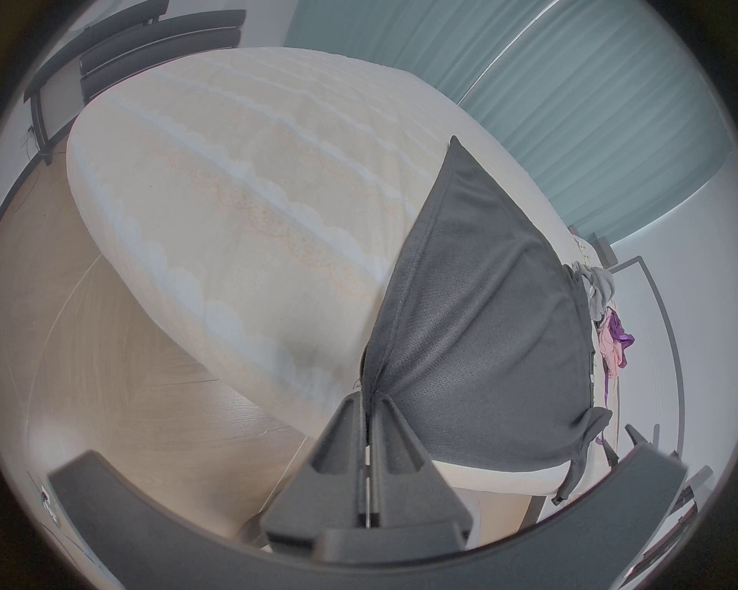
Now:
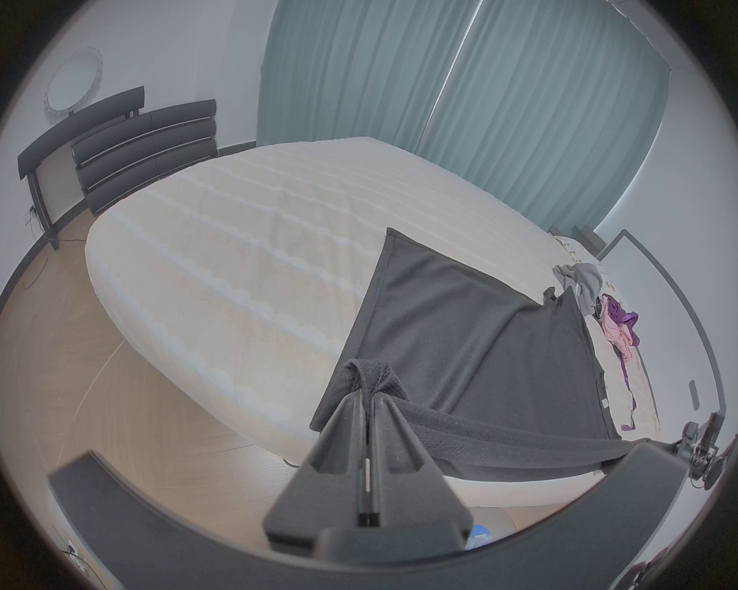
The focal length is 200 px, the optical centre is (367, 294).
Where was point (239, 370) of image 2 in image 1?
[215, 276]
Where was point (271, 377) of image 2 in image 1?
[269, 294]
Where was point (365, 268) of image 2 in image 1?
[414, 182]
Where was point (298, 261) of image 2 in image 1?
[331, 147]
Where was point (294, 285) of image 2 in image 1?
[323, 171]
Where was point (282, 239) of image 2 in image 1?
[312, 121]
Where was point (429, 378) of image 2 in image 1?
[481, 336]
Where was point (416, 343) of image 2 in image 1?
[470, 289]
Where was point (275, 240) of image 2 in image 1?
[302, 119]
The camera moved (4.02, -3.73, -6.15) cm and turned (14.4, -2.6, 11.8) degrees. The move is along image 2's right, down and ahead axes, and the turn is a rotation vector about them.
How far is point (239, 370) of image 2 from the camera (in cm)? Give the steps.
Match in image 1: (215, 276)
Lens distortion: too large to triangulate
Depth: about 14.7 cm
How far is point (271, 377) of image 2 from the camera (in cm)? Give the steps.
Match in image 1: (269, 294)
Lens distortion: too large to triangulate
Depth: about 15.3 cm
